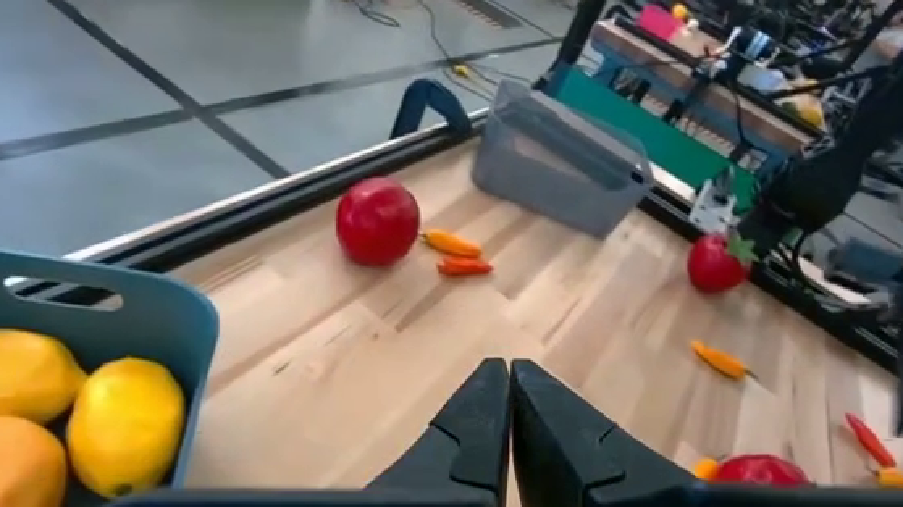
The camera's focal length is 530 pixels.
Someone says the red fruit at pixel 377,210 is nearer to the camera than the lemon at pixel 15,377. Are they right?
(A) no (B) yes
A
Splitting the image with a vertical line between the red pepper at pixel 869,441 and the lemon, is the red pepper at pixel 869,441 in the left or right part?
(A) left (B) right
B
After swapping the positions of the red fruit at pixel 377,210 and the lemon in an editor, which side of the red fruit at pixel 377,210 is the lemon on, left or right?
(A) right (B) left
A
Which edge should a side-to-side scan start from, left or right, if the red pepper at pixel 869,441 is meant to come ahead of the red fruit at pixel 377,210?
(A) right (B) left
A
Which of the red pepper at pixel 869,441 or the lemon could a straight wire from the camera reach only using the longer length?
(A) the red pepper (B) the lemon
A
